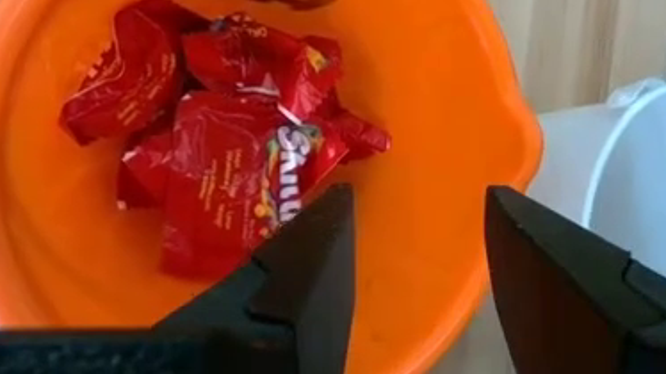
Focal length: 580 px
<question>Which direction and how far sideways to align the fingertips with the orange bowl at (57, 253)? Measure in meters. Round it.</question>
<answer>left: 0.10 meters</answer>
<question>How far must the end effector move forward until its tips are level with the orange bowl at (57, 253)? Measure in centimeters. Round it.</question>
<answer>about 5 centimeters</answer>
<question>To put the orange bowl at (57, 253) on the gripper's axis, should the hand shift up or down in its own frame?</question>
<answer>down</answer>
